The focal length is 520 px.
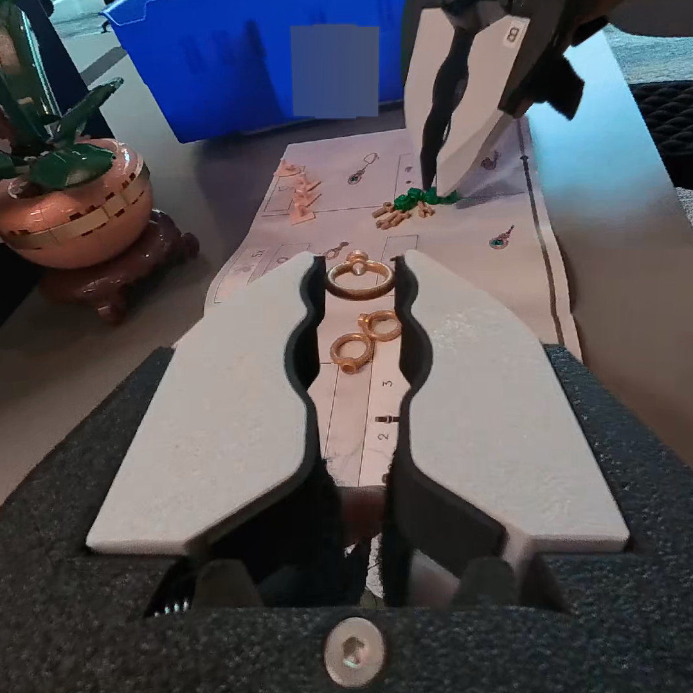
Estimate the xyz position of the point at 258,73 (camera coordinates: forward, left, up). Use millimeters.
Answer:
(357, 64, 200)

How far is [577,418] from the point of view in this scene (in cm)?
8.0

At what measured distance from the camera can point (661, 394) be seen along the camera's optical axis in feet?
0.617

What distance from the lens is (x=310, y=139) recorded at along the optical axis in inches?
15.03

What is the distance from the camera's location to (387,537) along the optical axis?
0.175 meters

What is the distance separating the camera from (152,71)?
0.351 m

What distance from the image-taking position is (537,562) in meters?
0.064

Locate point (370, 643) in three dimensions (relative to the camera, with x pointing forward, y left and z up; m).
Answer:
(0.055, -0.002, -0.029)

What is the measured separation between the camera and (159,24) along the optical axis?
326 mm

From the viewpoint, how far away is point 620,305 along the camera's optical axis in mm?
217

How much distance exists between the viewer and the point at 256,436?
80 mm

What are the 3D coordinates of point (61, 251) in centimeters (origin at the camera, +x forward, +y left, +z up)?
(25.1, 13.9, 4.8)
